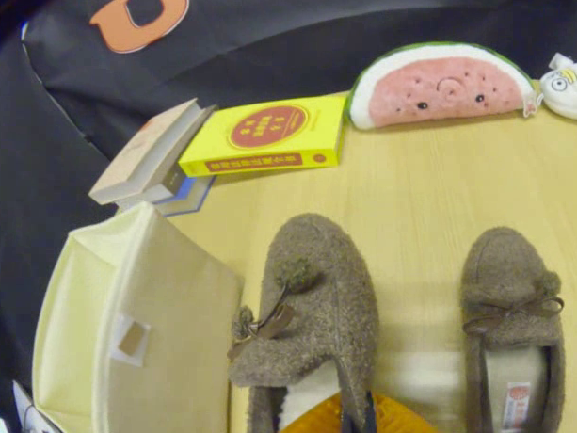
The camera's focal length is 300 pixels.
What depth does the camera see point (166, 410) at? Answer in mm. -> It's 187 mm away.
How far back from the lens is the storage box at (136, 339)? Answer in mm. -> The depth is 197 mm.
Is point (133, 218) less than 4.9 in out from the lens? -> No
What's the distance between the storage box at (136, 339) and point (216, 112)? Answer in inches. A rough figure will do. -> The distance is about 21 in.
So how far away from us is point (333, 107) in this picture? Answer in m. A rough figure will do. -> Roughly 0.50 m.
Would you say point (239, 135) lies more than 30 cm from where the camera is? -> Yes
